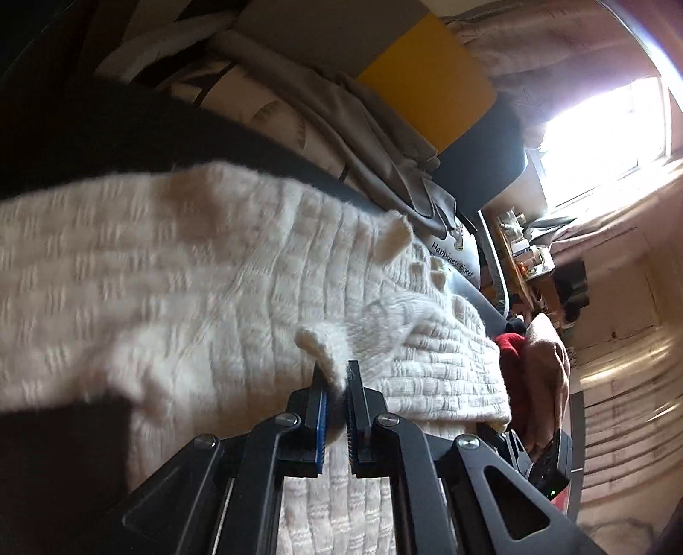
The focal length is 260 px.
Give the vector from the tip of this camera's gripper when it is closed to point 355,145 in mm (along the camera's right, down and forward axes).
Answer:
(42, -383, 409)

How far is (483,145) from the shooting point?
2.459ft

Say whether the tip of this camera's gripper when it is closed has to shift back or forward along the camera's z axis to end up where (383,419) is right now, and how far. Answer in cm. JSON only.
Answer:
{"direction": "back", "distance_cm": 5.3}

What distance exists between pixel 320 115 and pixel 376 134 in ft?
0.60

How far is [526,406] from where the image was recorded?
1.454 ft

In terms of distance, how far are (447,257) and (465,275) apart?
157 millimetres

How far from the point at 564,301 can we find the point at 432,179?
8.033ft

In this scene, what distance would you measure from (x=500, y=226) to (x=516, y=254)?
0.637 ft

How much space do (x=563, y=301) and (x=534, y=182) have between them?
5.594 feet

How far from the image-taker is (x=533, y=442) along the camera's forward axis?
0.41m

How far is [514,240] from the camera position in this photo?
130.4 centimetres

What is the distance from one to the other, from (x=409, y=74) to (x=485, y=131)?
36.1 cm

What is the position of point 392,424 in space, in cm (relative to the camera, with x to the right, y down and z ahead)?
(1.7, 4.0, 7.4)

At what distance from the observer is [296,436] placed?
0.238 ft

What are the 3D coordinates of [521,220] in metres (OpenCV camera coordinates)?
(1.170, -0.485, 1.340)

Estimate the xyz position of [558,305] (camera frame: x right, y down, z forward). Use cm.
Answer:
(214.0, 9.5, 190.3)

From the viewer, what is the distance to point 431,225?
68.2 centimetres

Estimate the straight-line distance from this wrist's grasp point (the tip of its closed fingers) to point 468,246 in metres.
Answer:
0.93

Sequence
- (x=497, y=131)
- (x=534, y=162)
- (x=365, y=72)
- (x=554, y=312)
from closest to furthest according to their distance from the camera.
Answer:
(x=365, y=72)
(x=497, y=131)
(x=534, y=162)
(x=554, y=312)

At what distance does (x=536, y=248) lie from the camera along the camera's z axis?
1.35 metres

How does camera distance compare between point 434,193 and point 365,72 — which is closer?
point 365,72

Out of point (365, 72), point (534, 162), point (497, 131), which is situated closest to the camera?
point (365, 72)

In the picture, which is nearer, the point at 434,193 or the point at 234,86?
the point at 234,86

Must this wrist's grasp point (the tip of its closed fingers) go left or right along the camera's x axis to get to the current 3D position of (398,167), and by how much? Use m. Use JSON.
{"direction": "right", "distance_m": 0.169}

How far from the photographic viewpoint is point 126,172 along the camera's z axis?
14.0 centimetres

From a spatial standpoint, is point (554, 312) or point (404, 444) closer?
point (404, 444)

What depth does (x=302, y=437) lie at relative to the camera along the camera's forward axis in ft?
0.24
